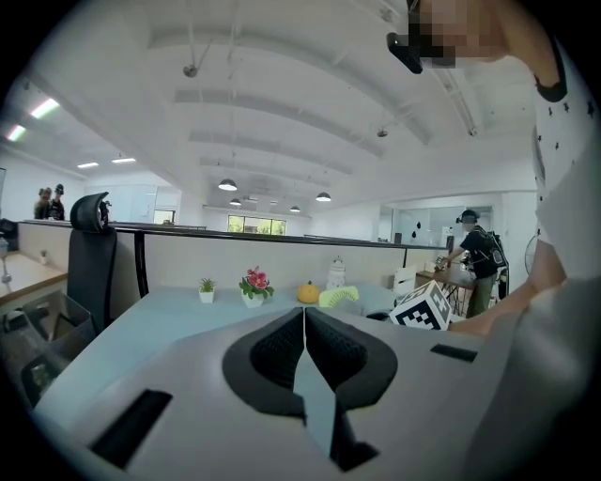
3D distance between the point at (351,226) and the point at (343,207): 0.9 metres
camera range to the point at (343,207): 5.4 metres
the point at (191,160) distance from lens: 3.3 metres
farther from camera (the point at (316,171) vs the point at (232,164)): the point at (316,171)
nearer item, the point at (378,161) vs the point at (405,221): the point at (378,161)
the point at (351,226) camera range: 5.2 metres
